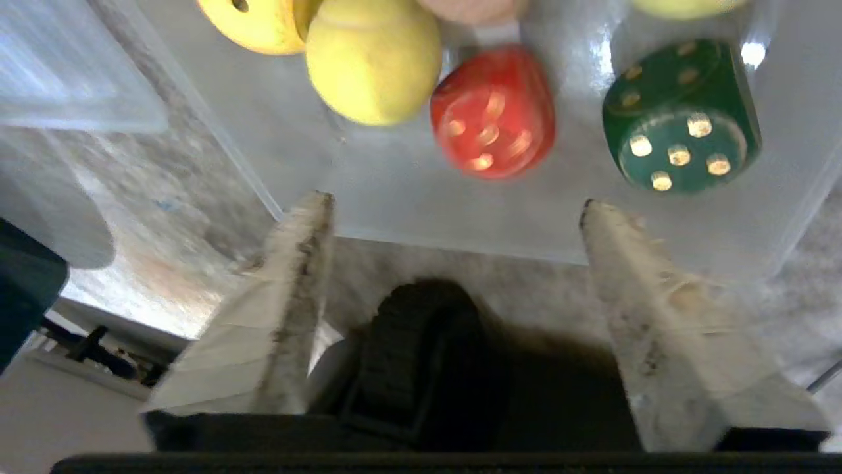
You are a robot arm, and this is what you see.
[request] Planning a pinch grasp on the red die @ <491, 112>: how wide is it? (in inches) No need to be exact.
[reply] Looks like 2 in.
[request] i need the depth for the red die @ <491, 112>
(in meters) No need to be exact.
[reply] Somewhere near 0.19 m.
